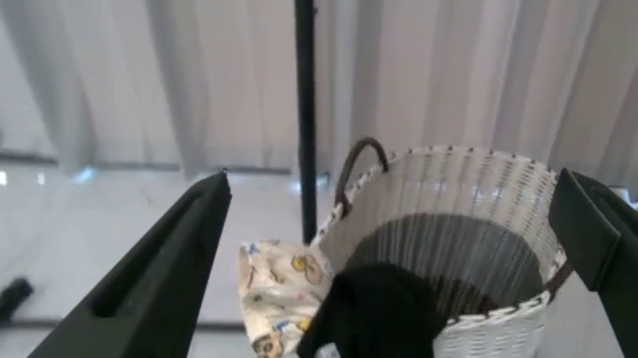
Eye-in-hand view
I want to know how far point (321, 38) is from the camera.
Maybe 128.3 cm.
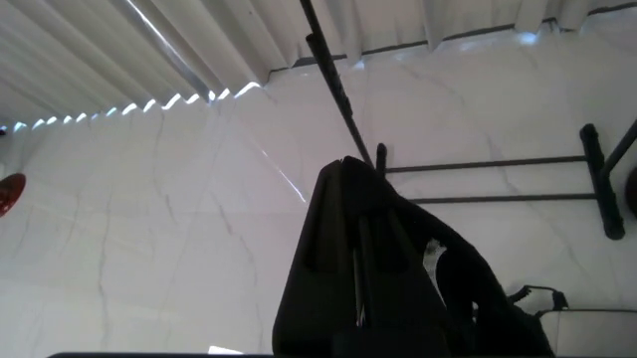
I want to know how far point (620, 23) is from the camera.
Maybe 127.6 cm.
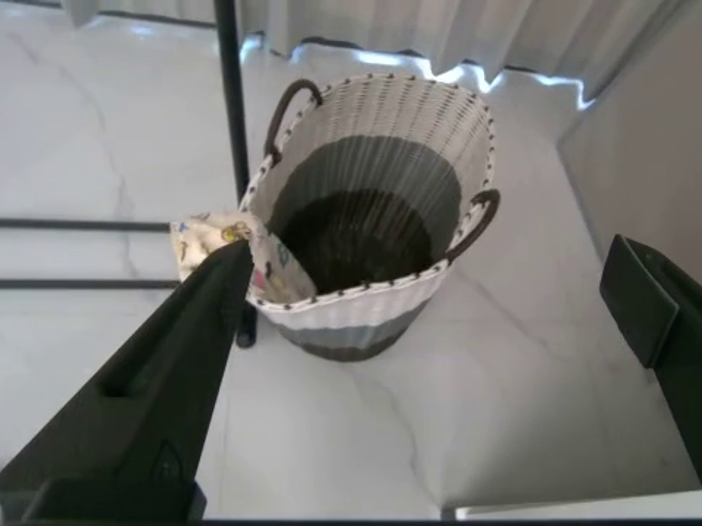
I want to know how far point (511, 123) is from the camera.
Maybe 144.4 cm.
